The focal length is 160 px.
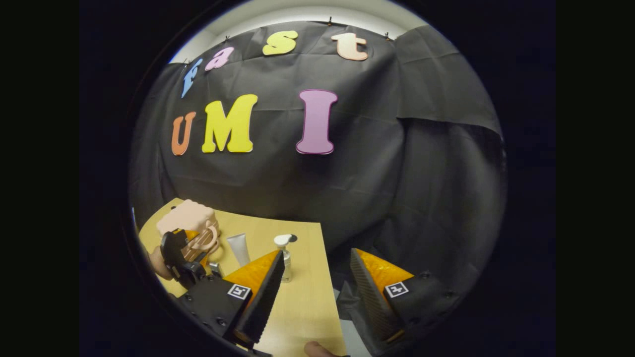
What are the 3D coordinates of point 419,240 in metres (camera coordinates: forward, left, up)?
(0.658, -0.533, -0.263)

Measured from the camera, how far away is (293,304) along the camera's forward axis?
363mm

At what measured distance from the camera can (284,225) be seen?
0.800 m

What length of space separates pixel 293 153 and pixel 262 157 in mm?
152

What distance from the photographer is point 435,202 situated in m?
0.599

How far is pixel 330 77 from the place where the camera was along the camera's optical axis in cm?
61.1

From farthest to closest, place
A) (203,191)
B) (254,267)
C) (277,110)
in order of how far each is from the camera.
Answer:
(203,191) → (277,110) → (254,267)

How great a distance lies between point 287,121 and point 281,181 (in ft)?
1.071

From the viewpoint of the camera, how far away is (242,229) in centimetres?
72.4

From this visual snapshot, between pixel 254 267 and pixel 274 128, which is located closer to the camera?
pixel 254 267

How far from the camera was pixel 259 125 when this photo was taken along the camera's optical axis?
2.244 feet

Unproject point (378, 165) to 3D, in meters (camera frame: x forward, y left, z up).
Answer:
(0.770, -0.332, 0.161)

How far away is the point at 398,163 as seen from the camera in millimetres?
785

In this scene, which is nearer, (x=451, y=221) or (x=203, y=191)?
(x=451, y=221)

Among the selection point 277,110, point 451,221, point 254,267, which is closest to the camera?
point 254,267

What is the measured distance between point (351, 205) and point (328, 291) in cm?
51.7

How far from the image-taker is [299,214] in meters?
0.851

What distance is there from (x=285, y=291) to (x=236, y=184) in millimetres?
630

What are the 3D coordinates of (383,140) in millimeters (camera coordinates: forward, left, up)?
(748, -362, 315)

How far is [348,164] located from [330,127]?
0.221 metres

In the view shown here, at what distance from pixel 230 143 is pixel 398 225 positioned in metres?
1.022

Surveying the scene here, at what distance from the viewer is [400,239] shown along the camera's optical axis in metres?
0.782
